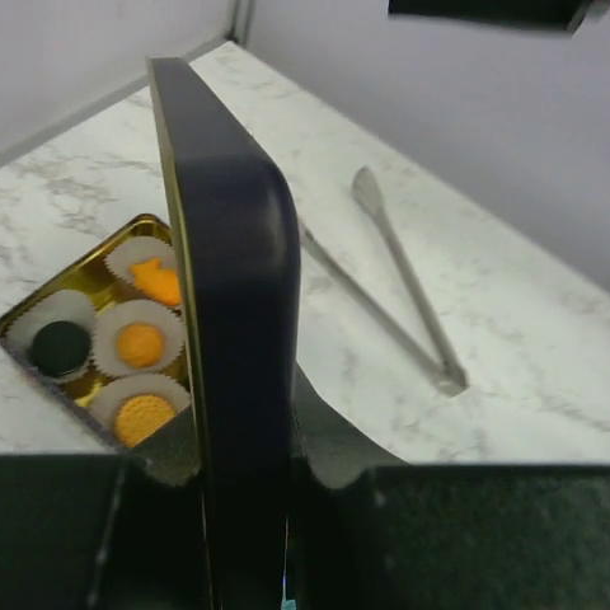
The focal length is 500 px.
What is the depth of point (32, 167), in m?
0.52
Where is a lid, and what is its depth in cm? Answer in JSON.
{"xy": [233, 215], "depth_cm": 6.0}
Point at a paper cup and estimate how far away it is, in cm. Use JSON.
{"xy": [145, 311], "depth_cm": 43.3}
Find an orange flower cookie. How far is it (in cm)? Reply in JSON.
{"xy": [159, 282], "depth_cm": 45.1}
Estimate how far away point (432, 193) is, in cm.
62.9
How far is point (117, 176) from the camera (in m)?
0.54
